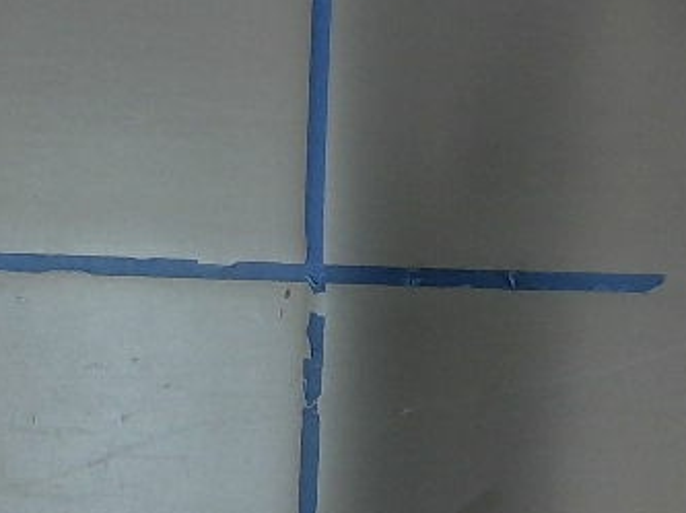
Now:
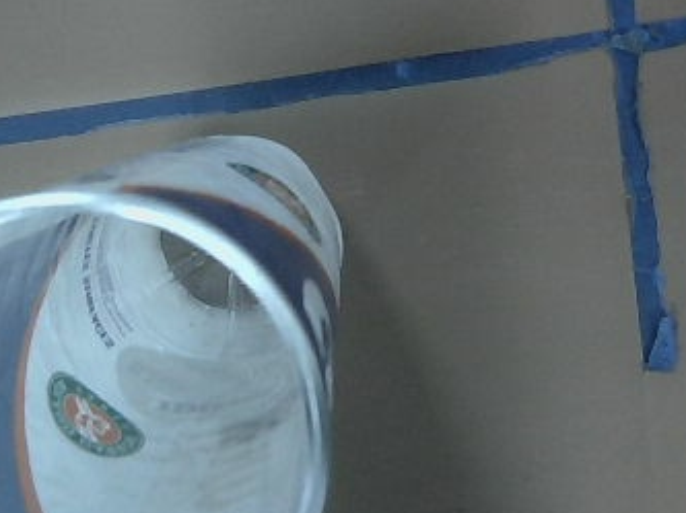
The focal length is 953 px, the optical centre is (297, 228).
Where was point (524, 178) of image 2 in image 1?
out of view
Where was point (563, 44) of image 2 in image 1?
out of view
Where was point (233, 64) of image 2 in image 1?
out of view
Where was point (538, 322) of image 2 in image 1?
out of view
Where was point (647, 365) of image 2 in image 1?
out of view
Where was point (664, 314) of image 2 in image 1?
out of view
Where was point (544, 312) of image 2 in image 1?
out of view
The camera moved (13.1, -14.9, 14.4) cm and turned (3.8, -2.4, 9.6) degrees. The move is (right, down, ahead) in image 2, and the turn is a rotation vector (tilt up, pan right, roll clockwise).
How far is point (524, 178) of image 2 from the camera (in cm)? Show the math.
Match in image 1: out of view, so can't triangulate
Depth ≈ 34.2 cm
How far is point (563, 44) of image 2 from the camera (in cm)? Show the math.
Match in image 1: out of view, so can't triangulate
Depth ≈ 33.8 cm
